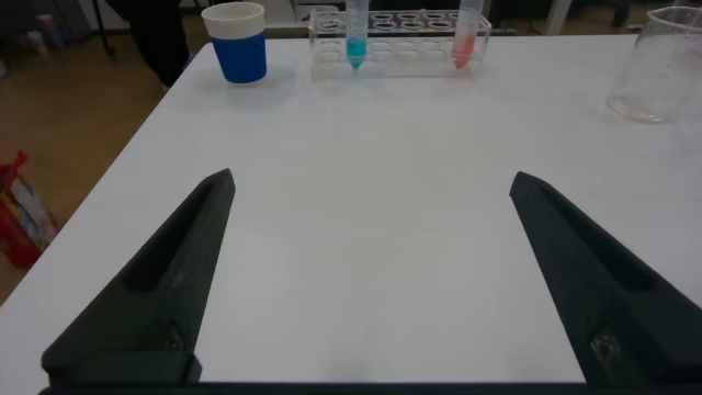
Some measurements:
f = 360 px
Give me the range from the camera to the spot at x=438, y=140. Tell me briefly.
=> Around 0.390 m.
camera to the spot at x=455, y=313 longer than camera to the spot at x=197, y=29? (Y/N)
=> N
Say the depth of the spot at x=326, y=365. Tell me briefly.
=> Roughly 0.219 m.
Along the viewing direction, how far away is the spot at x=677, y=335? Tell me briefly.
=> Estimated at 0.071 m.
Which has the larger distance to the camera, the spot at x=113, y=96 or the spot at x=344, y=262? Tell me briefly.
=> The spot at x=113, y=96, it's more distant.
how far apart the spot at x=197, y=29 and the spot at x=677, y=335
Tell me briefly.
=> Best guess: 3.329 m.
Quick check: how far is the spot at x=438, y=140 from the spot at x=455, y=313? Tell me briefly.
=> roughly 0.205 m
